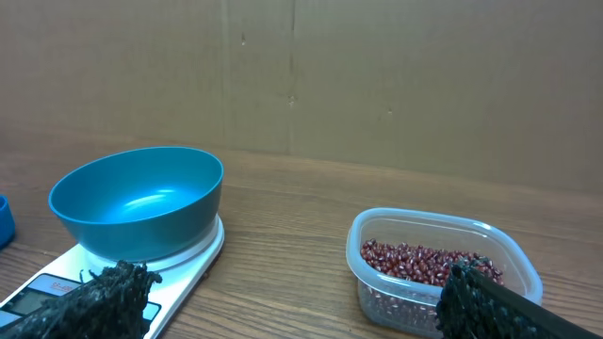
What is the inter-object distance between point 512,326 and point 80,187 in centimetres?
39.2

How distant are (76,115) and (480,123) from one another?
0.903 m

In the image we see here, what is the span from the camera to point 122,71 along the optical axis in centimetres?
67.4

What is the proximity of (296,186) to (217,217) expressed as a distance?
18.4 cm

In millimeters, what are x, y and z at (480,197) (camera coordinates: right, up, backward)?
(313, -50, -521)

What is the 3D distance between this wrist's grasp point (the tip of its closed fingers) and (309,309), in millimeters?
236

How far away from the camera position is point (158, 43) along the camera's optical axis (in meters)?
0.631

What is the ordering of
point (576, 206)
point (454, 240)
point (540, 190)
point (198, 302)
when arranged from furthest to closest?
point (540, 190), point (576, 206), point (454, 240), point (198, 302)

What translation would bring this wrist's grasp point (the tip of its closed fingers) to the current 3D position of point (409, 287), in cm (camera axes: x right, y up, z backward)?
(8.8, -6.0, -14.6)

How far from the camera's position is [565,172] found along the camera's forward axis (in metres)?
0.548

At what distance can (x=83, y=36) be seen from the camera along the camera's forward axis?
26.12 inches

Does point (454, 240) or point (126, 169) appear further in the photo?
point (126, 169)

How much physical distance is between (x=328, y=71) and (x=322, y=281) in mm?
390

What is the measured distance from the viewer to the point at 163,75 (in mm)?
656

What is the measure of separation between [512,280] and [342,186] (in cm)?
29.5

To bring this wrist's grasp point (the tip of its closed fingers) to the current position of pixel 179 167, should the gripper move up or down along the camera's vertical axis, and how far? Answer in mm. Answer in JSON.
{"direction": "up", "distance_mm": 36}

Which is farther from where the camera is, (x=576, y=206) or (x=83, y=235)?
(x=576, y=206)

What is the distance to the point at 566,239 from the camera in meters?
0.422

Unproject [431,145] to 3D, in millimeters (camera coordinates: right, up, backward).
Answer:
(253, 43, -583)

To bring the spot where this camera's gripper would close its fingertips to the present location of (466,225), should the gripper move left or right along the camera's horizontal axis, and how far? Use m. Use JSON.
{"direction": "right", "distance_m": 0.179}

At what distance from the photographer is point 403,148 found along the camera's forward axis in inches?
23.56

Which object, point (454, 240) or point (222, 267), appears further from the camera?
point (222, 267)

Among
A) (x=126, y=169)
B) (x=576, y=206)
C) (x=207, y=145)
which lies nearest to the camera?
(x=126, y=169)

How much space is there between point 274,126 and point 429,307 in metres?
0.473

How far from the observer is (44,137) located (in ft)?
2.309

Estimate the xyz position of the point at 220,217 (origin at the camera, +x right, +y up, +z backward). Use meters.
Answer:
(-0.113, -0.071, -0.444)

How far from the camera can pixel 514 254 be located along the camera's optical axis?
0.934 ft
